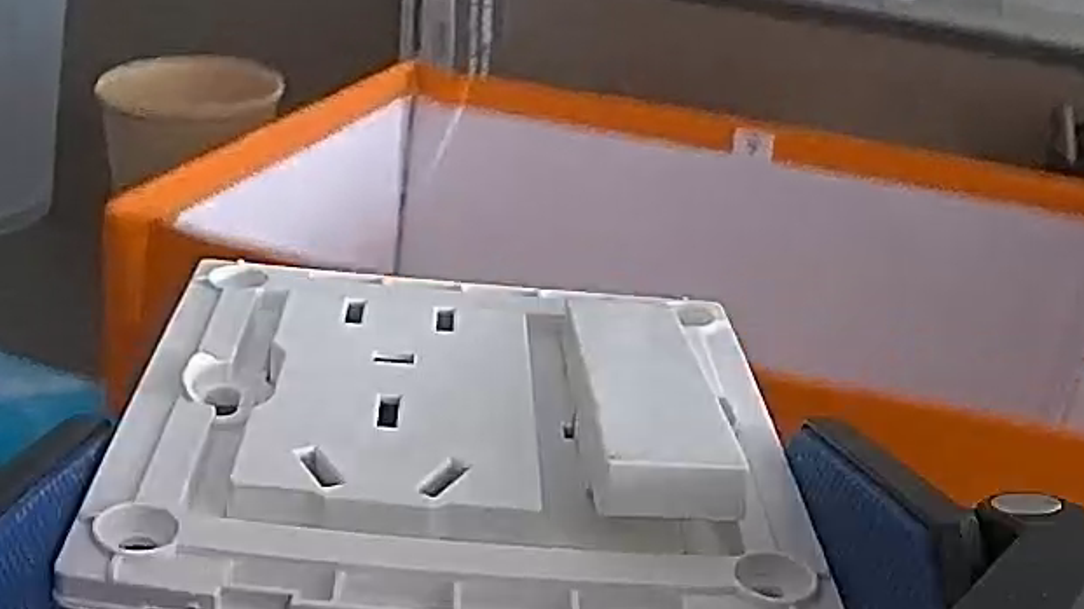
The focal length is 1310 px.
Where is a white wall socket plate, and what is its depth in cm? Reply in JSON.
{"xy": [559, 482], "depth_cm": 12.6}
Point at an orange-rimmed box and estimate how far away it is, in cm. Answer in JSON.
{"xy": [985, 318], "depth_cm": 44.4}
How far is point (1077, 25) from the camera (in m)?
0.523
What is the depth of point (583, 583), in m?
0.113
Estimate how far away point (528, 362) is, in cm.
14.6
